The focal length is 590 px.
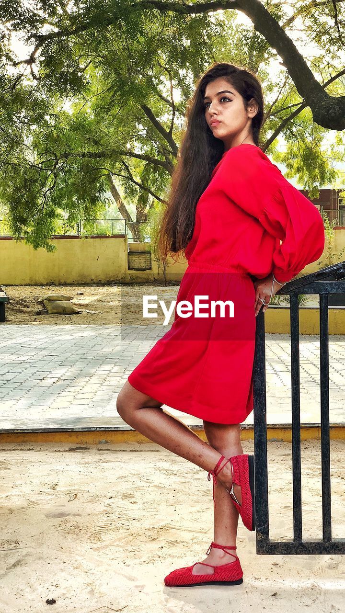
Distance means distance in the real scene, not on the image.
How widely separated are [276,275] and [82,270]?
2206 cm

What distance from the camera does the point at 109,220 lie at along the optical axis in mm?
26734

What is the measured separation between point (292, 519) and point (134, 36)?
6.79 meters

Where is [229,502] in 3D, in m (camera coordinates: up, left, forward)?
(-0.78, -0.23, 2.33)

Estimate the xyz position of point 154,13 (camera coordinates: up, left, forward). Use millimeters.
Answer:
(4199, 258, 8414)

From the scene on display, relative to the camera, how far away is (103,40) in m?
8.16

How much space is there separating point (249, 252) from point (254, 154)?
1.18 feet

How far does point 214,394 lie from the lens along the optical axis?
86.0 inches

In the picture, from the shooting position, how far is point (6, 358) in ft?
26.7

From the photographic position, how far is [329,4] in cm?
999

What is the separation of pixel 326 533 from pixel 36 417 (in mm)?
3049

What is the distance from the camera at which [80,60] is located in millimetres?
10102

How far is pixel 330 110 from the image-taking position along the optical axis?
8250mm

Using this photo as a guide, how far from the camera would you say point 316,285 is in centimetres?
232

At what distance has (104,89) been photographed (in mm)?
13195

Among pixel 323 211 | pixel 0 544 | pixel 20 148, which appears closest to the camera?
pixel 0 544

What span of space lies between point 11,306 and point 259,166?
14803 mm

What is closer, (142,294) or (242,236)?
(242,236)

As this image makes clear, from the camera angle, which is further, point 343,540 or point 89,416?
point 89,416

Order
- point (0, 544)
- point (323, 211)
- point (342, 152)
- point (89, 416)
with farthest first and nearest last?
1. point (323, 211)
2. point (342, 152)
3. point (89, 416)
4. point (0, 544)

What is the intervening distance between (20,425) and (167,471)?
56.3 inches

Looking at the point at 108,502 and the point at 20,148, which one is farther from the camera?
the point at 20,148

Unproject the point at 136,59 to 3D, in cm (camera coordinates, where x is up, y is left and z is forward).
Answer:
(375, 54, 889)
